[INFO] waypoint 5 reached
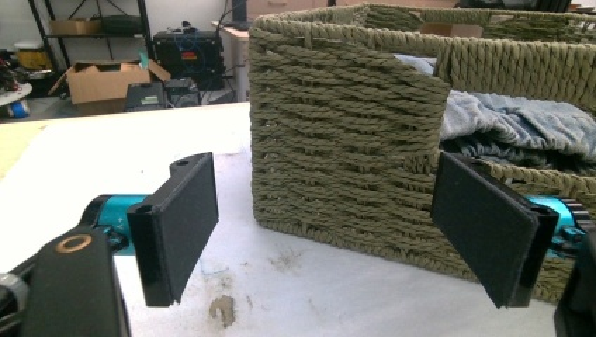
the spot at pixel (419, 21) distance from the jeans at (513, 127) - 28.9 cm
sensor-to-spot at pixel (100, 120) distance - 36.8 cm
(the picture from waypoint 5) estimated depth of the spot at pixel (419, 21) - 42.9 cm
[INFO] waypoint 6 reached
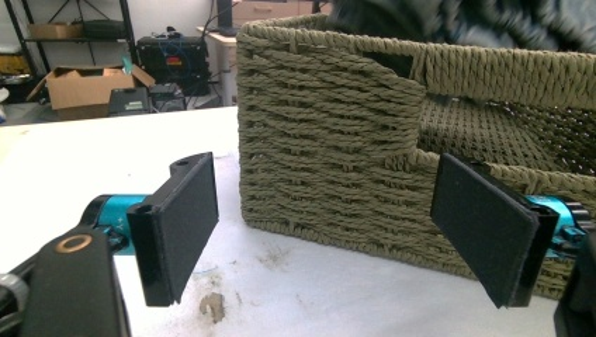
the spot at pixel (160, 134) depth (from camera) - 35.0 cm
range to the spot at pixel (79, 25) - 229.3 cm
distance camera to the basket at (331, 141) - 16.1 cm
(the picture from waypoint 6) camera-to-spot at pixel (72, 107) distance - 194.5 cm
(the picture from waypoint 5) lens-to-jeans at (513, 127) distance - 20.5 cm
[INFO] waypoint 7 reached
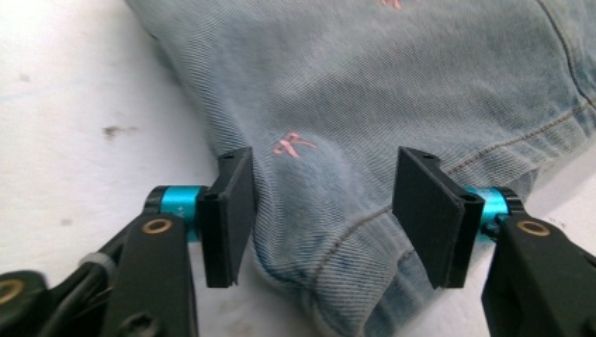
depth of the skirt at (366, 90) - 14.7 cm
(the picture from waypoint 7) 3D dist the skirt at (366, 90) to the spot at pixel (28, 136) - 15.0 cm
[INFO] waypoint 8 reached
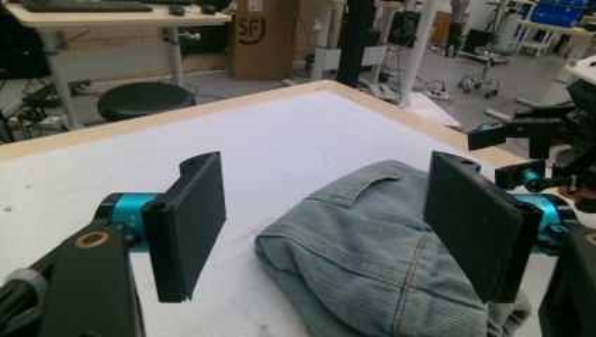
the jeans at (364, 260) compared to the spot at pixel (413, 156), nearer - the jeans at (364, 260)
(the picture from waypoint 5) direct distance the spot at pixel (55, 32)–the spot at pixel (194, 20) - 104.3 cm
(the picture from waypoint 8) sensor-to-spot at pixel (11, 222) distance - 25.9 cm
